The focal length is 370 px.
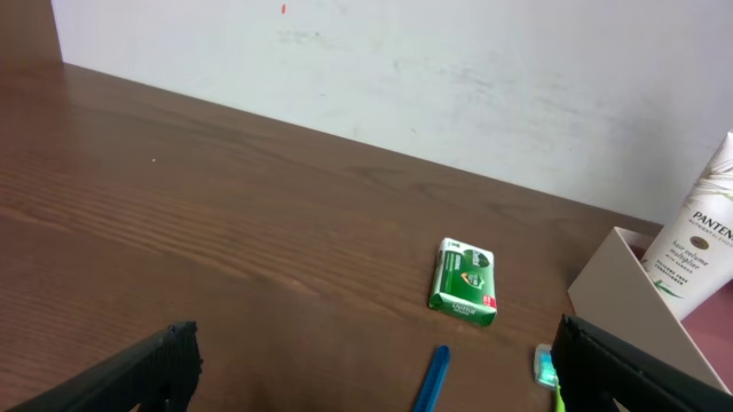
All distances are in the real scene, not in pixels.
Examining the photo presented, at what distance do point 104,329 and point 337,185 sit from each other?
0.29 metres

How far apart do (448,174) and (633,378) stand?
0.55 metres

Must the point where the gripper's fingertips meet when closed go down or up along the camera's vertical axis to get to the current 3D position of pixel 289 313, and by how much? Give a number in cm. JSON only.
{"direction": "down", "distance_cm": 5.2}

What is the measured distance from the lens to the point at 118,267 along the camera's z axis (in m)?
0.30

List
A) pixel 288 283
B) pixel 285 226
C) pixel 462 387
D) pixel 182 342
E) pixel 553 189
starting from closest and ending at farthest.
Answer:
pixel 182 342
pixel 462 387
pixel 288 283
pixel 285 226
pixel 553 189

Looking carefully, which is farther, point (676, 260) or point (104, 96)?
point (104, 96)

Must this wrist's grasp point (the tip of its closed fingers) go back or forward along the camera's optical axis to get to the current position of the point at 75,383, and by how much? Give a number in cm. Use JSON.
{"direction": "back", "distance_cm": 3.3}

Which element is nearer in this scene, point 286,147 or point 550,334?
point 550,334

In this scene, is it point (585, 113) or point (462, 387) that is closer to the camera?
point (462, 387)

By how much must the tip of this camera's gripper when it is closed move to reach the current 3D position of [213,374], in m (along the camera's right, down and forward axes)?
(-0.102, 0.078, 0.150)

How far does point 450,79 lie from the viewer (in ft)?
1.81

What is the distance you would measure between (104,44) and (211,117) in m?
0.22

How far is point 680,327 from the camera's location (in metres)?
0.25

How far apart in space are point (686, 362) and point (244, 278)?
1.072 feet

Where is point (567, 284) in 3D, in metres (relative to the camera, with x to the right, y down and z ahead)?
(0.228, 0.089, 0.426)

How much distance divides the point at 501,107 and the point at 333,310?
0.41 metres

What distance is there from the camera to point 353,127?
2.001ft

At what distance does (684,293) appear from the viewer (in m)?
0.30

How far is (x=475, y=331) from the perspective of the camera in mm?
332

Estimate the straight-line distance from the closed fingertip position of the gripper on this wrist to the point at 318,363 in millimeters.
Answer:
195

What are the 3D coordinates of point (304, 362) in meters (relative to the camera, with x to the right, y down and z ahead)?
(-0.047, 0.112, 0.268)

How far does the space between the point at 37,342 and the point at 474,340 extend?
317 mm

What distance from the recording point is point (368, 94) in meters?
0.58

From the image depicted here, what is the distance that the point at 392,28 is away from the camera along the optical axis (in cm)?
52.5

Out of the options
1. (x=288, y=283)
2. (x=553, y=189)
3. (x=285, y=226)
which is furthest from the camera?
(x=553, y=189)

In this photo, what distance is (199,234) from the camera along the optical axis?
35.2 centimetres

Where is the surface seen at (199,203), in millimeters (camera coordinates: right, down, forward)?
(-178, -4, 390)
